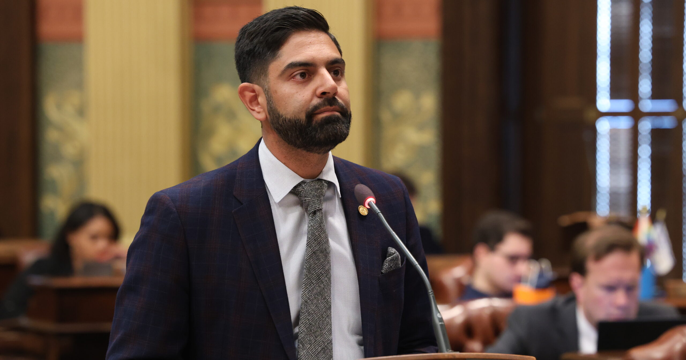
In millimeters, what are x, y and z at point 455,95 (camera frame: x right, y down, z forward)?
(922, -690, 11891)

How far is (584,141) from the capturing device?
1202 centimetres

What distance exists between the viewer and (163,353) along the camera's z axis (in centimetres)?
263

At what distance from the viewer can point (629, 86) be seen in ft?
39.2

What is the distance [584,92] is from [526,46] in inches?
26.4

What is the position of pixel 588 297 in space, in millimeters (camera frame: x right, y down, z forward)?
(1065, 511, 6301)

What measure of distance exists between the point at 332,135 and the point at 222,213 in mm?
266

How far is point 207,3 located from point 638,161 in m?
3.80

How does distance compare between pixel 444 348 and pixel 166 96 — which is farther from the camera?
pixel 166 96

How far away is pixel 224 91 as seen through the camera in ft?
39.3

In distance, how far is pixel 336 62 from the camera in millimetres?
2896

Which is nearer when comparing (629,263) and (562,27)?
(629,263)

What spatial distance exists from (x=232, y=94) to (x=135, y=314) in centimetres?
945

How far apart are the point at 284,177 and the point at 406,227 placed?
329 millimetres

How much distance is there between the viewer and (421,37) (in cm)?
1206

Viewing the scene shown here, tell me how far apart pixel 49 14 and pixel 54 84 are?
0.58m

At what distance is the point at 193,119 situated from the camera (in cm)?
1202

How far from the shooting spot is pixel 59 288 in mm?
7719

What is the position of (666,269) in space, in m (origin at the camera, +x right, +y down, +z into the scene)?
(1.97, 0.55, 8.84)

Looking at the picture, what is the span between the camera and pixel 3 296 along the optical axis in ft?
32.2

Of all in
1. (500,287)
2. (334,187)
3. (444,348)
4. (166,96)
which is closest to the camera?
(444,348)

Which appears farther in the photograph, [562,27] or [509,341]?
[562,27]

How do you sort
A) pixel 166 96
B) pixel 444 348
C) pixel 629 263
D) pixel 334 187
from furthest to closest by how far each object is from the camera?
1. pixel 166 96
2. pixel 629 263
3. pixel 334 187
4. pixel 444 348
